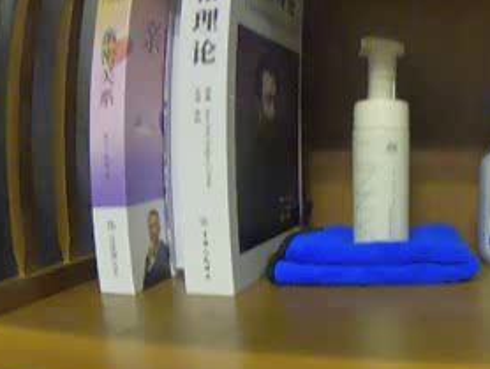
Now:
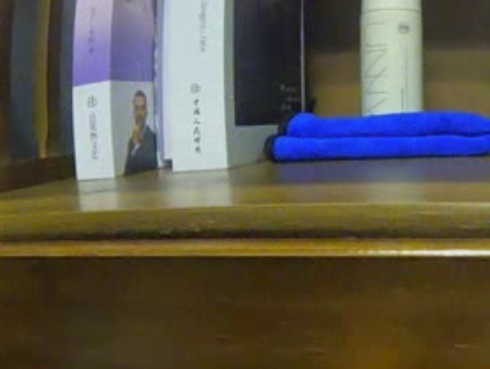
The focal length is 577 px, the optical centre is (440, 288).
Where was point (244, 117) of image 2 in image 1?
[247, 241]
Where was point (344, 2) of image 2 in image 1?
[338, 103]
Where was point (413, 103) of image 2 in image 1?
[399, 221]
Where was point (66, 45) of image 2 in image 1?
[82, 145]
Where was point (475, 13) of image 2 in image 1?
[461, 107]
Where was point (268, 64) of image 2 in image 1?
[268, 177]
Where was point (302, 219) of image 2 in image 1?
out of view
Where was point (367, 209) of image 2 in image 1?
out of view
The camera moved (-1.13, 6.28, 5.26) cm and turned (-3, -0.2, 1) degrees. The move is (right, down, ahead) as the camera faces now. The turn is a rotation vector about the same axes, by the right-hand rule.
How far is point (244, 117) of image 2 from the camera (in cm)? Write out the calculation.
Same point in image 1: (247, 241)
Lens distortion: too large to triangulate
Estimated depth ≈ 31.2 cm
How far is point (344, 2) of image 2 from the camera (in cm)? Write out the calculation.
Same point in image 1: (338, 103)
Lens distortion: too large to triangulate
Estimated depth ≈ 43.7 cm
